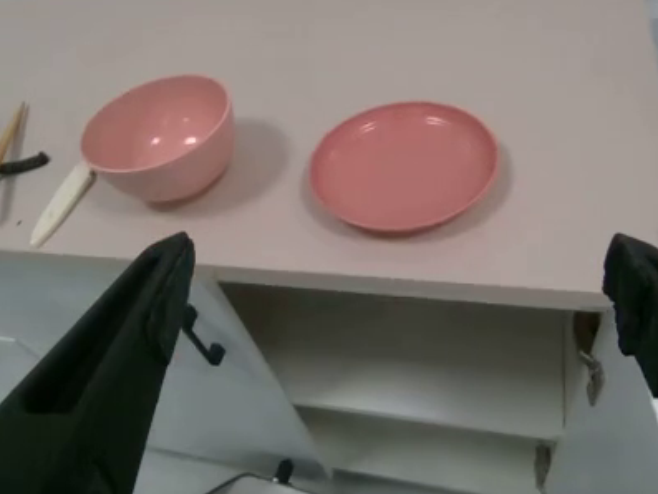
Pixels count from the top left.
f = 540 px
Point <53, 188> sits 23.5 in from the camera.
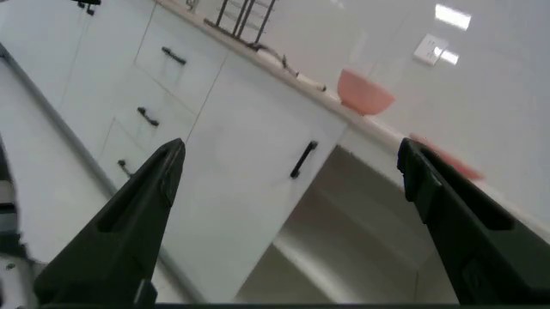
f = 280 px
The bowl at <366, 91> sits 23.9 in from the camera.
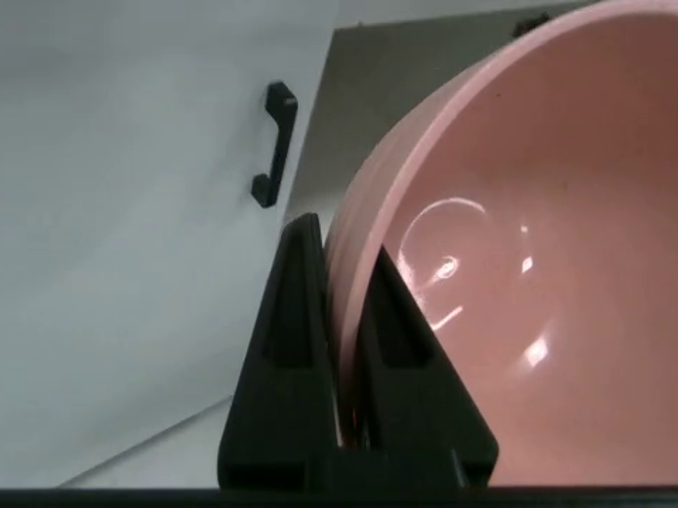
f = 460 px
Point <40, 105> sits 8.8 in from the camera.
